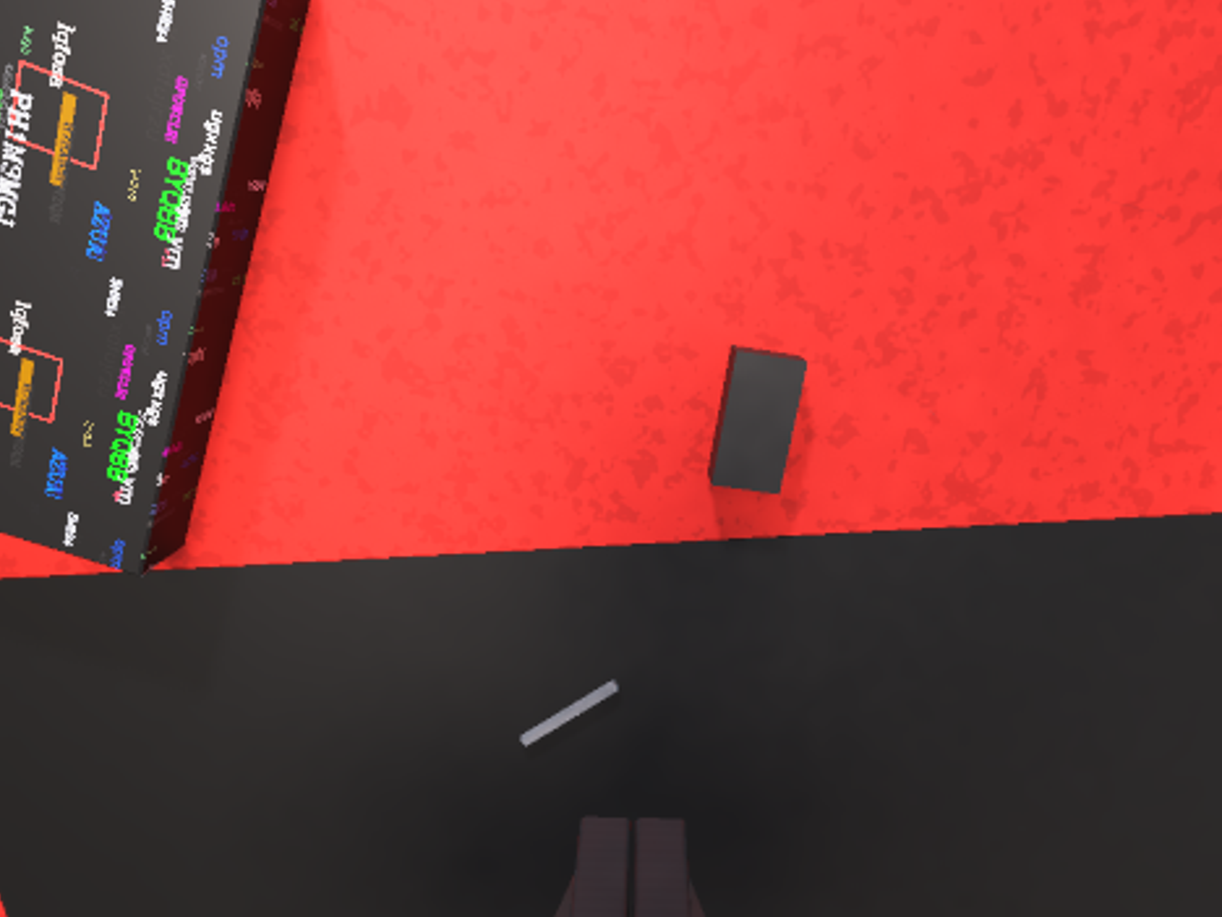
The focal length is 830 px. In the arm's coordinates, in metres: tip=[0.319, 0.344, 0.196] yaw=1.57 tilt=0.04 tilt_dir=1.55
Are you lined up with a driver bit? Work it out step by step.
Driver bit: at (570, 711)
Where the gripper would land: (626, 597)
Gap right in the picture ≈ -0.017 m
Gap up in the picture ≈ -0.038 m
Picture right, in the arm's axes = (cos(yaw), sin(yaw)) = (cos(1.57), sin(1.57)) = (0.001, 1.000)
Picture up, in the arm's axes = (-sin(yaw), cos(yaw)) = (-1.000, 0.001)
Move = gap right × picture right + gap up × picture up = -0.017 × (0.001, 1.000) + (-0.038) × (-1.000, 0.001) = (0.038, -0.017) m
New position = tip + move = (0.319, 0.344) + (0.038, -0.017) = (0.357, 0.327) m
Distance to move = √(0.038² + (-0.017)²) = 0.042 m
Lined up (within 0.02 m)? 0.042 ≥ 0.02, so no
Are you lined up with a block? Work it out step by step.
Block: at (755, 419)
Where the gripper would land: (626, 597)
Gap right in the picture ≈ 0.035 m
Gap up in the picture ≈ 0.060 m
Picture right, in the arm's axes = (cos(yaw), sin(yaw)) = (cos(1.57), sin(1.57)) = (0.001, 1.000)
Picture up, in the arm's axes = (-sin(yaw), cos(yaw)) = (-1.000, 0.001)
Move = gap right × picture right + gap up × picture up = 0.035 × (0.001, 1.000) + 0.060 × (-1.000, 0.001) = (-0.060, 0.035) m
New position = tip + move = (0.319, 0.344) + (-0.060, 0.035) = (0.259, 0.379) m
Distance to move = √((-0.060)² + 0.035²) = 0.069 m
Lined up (within 0.02 m)? 0.069 ≥ 0.02, so no
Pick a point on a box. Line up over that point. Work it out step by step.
Box: at (37, 194)
Where the gripper would land: (626, 597)
Gap right in the picture ≈ -0.137 m
Gap up in the picture ≈ 0.113 m
Picture right, in the arm's axes = (cos(yaw), sin(yaw)) = (cos(1.57), sin(1.57)) = (0.001, 1.000)
Picture up, in the arm's axes = (-sin(yaw), cos(yaw)) = (-1.000, 0.001)
Move = gap right × picture right + gap up × picture up = -0.137 × (0.001, 1.000) + 0.113 × (-1.000, 0.001) = (-0.113, -0.137) m
New position = tip + move = (0.319, 0.344) + (-0.113, -0.137) = (0.206, 0.207) m
Distance to move = √((-0.113)² + (-0.137)²) = 0.178 m
Lined up already (within 0.02 m)? 0.178 ≥ 0.02, so no
